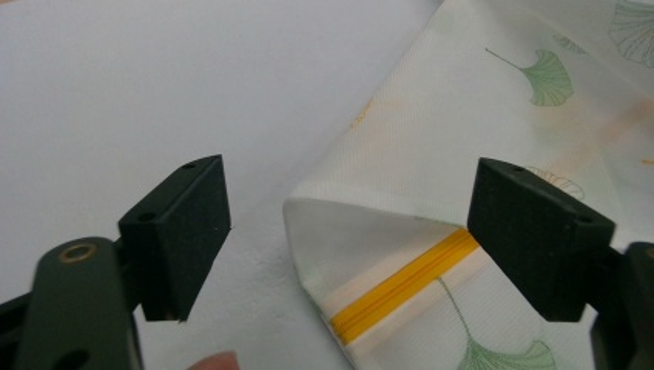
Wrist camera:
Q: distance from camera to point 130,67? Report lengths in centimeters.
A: 24.2
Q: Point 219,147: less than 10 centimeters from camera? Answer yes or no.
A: No.
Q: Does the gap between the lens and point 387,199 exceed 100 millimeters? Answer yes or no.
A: Yes.
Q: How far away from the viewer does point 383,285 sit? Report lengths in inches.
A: 6.2
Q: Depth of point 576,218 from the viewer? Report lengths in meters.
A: 0.071
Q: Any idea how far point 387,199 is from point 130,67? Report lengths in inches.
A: 8.2
